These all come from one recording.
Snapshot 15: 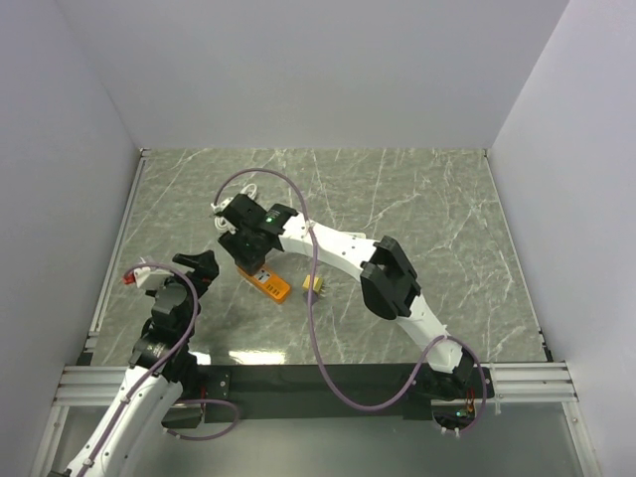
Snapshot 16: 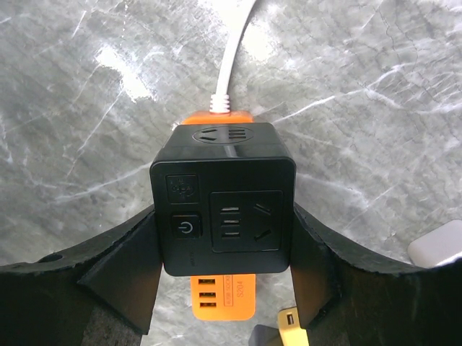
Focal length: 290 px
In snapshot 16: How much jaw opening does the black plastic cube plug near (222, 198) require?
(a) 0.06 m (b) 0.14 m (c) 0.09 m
a
